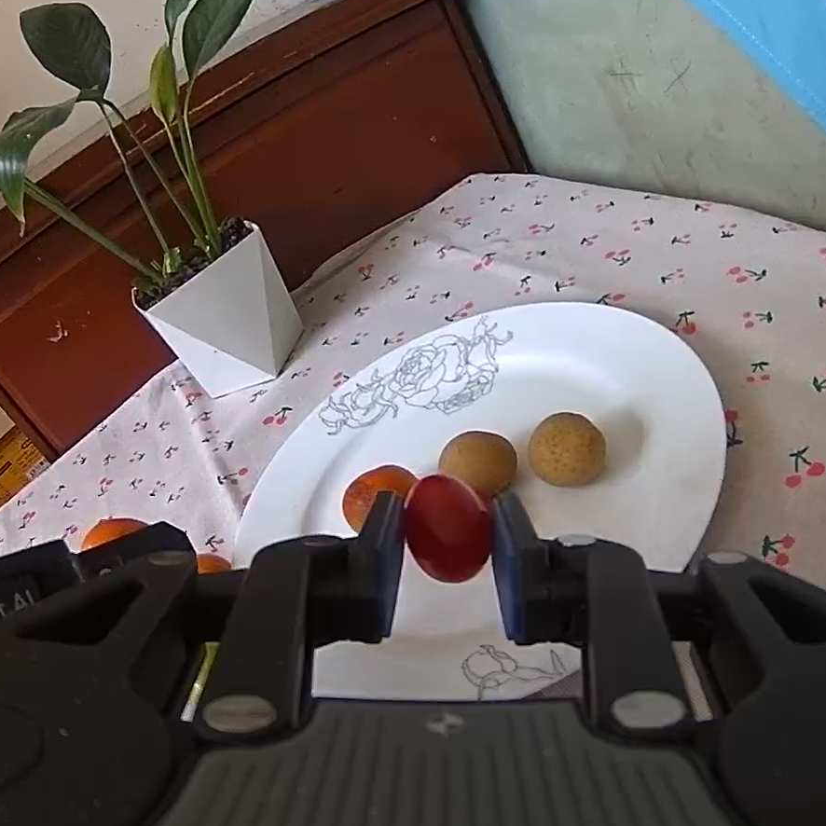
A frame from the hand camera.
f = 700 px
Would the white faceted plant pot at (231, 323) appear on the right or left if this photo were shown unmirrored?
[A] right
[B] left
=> B
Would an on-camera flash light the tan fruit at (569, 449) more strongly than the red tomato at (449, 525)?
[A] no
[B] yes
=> A
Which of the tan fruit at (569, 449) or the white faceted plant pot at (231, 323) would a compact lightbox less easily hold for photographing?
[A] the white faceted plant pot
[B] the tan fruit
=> A
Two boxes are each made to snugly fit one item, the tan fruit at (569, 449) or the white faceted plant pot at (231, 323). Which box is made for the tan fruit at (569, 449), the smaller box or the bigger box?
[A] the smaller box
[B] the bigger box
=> A
